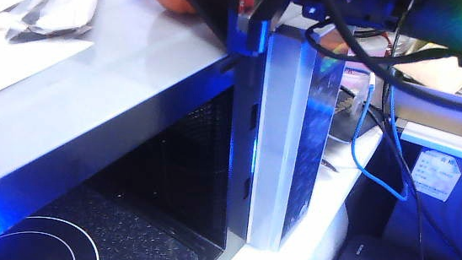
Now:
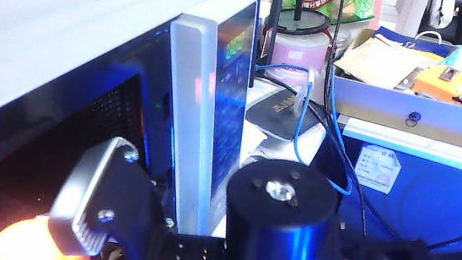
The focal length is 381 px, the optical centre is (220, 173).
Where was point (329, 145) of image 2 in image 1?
[385, 149]
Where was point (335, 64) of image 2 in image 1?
[395, 67]
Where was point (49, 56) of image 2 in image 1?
[159, 60]
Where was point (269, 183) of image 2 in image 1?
moved
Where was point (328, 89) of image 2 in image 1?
[387, 92]
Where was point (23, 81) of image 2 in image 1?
[143, 83]
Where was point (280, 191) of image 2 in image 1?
moved
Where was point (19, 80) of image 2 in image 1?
[140, 82]
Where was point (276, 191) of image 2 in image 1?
moved
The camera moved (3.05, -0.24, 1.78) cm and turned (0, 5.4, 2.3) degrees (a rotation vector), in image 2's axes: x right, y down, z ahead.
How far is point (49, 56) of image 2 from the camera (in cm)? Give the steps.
In image 1: (159, 60)
Lens distortion: small
Without the rotation = (159, 60) rotated by (0, -5.4, -2.3) degrees = (117, 61)
Shift in x = 117 - 49 = 68 px
Pixels from centre = 117 - 220 = -103 px
Depth = (focal length · move right - pixels from centre · move ahead) / shift = (381 · 3.05 - (-103) · 1.78) / 68 = (1162.05 - (-183.34)) / 68 = 1345.39 / 68 = 19.8 cm
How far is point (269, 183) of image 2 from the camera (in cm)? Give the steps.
In image 1: it moved, so can't triangulate
Depth by eye ≈ 21.3 cm
